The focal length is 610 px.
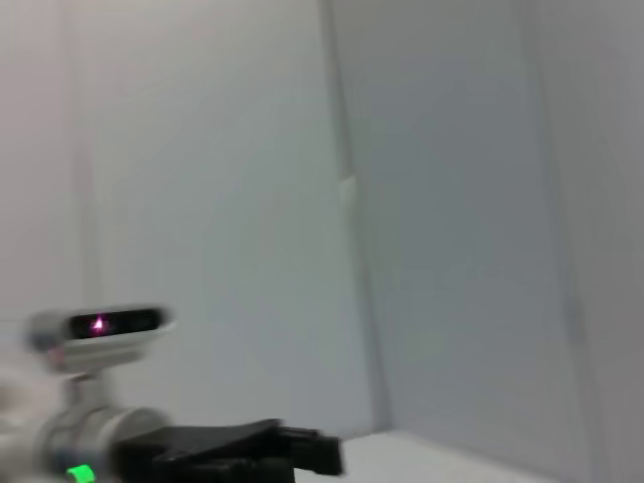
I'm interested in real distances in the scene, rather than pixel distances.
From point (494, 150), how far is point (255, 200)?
40.1 centimetres

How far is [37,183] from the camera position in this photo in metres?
0.842

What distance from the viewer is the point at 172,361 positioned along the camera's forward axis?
920mm

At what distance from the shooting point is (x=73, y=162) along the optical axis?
0.868m

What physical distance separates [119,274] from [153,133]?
8.60 inches

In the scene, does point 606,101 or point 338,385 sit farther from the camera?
point 338,385

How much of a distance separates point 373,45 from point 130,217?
0.456 meters

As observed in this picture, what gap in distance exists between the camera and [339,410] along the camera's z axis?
1062mm

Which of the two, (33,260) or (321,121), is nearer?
(33,260)

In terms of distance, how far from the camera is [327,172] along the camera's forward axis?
3.534 ft

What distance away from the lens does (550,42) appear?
0.717m

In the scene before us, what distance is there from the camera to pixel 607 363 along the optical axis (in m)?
0.686

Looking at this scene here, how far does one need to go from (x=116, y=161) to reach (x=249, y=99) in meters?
0.242

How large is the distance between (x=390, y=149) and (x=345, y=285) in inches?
10.35

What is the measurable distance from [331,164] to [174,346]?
1.342 ft

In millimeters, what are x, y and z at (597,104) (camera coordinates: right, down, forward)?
(296, -153, 678)

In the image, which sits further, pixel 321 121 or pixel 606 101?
pixel 321 121

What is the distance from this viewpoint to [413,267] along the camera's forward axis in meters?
0.935

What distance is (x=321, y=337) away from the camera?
3.457ft

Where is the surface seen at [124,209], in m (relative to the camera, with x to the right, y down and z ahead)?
(-0.300, -0.049, 0.898)

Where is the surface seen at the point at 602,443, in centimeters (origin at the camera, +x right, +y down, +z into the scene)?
(31.0, 22.8, 69.8)
